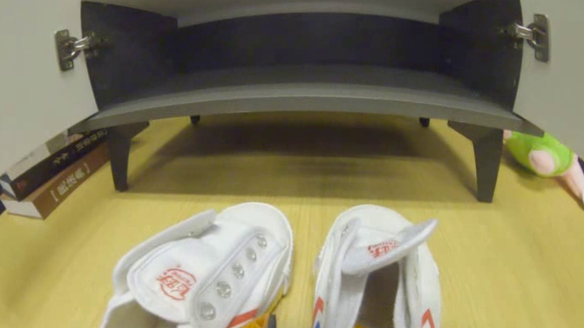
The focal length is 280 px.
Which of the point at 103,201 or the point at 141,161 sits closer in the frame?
the point at 103,201

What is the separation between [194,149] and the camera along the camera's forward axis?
16.33 inches

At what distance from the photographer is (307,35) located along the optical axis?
16.96 inches

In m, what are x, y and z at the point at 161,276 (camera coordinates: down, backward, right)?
(0.062, -0.115, -0.067)

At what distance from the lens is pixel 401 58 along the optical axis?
1.406 ft

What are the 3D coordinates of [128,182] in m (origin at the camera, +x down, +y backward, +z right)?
(0.019, -0.339, -0.232)

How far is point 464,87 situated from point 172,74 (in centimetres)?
46.2

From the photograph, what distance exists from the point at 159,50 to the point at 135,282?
1.417 feet

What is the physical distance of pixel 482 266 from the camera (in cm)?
18.7

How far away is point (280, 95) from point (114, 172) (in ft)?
0.797

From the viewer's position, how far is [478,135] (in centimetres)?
24.6

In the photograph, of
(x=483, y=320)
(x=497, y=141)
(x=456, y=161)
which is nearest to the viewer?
(x=483, y=320)

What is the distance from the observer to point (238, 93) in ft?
0.789

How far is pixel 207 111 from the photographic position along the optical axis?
229 millimetres

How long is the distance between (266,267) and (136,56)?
14.91 inches

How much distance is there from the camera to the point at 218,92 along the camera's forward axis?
256 millimetres

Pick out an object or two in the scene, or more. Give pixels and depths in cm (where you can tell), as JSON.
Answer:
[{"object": "green plush toy", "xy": [544, 158]}, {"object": "open shoe cabinet", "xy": [305, 99], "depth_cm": 21.9}]

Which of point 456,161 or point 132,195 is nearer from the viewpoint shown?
point 132,195
